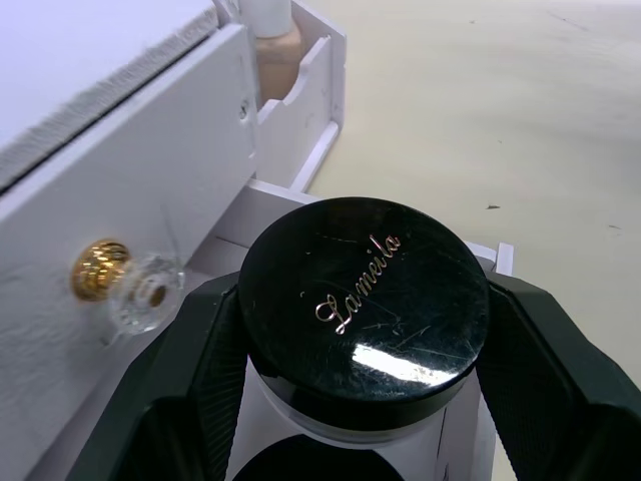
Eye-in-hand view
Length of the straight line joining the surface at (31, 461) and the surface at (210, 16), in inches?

I'd say 4.3 in.

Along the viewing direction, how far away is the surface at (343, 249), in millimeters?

Approximately 83 mm.

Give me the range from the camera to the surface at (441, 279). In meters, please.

It's 0.078 m away.

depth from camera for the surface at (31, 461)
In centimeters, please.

The surface at (31, 461) sits about 7.5 cm away.

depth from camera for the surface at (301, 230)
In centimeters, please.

Roughly 8.6 cm.

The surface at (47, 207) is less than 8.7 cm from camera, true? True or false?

true

